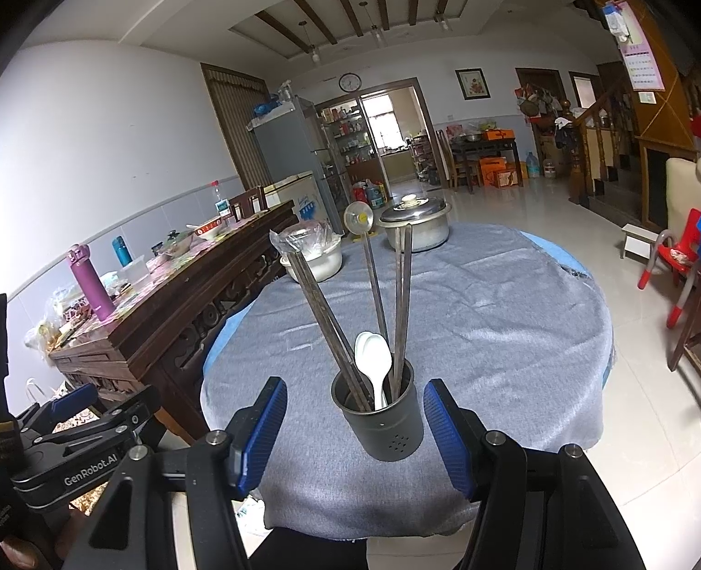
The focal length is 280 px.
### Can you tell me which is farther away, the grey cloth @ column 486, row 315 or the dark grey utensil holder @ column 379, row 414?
The grey cloth

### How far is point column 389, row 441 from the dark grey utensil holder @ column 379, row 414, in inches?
Roughly 1.9 in

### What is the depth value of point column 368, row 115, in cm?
Roughly 436.2 cm

